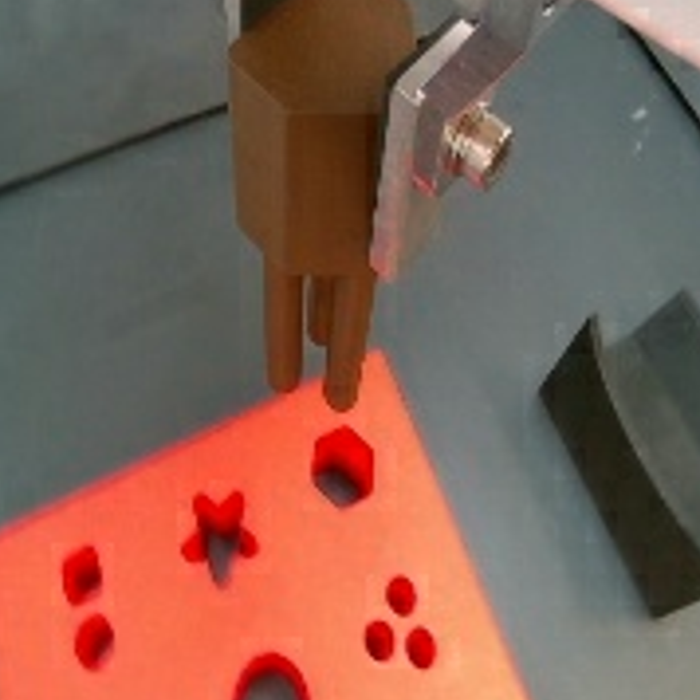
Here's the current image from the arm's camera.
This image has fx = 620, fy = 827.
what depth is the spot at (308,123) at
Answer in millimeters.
~121 mm
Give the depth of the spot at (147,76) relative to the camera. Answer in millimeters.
~441 mm
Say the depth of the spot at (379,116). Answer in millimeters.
~121 mm
